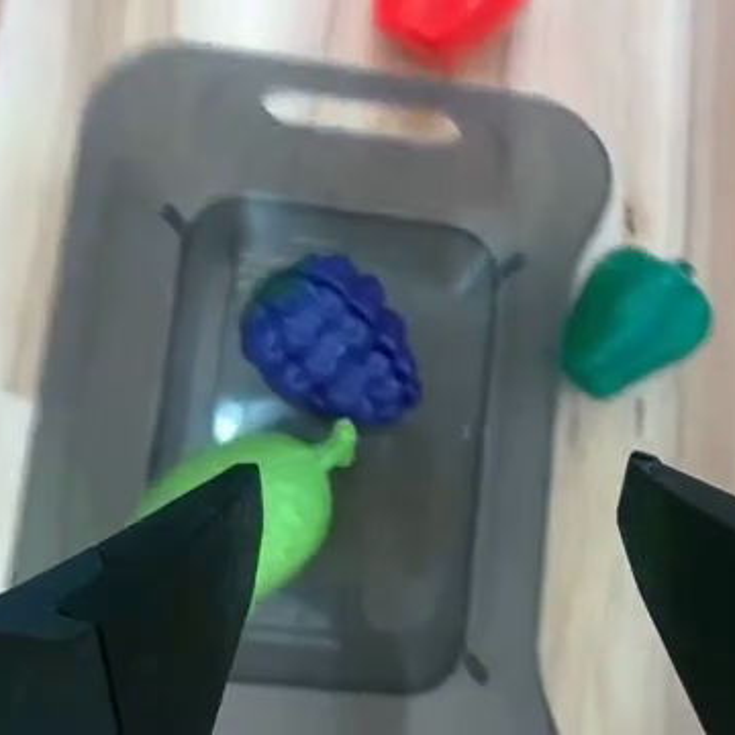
### Image-space vertical direction needed to move the light green fruit seen at x=297, y=505 onto the dark green pepper seen at x=635, y=321: up or down?
Up

### To drag the tupperware seen at x=127, y=307 across to the light green fruit seen at x=297, y=505, does it go up or down in the image?
Down

### The light green fruit seen at x=297, y=505 doesn't move. Which way, right or left, does the tupperware seen at x=127, y=307 need to travel in the image to reach it?
Right

### From the camera's view, to reach the tupperware seen at x=127, y=307, which way must the dark green pepper seen at x=635, y=321 travel horizontally?
Left

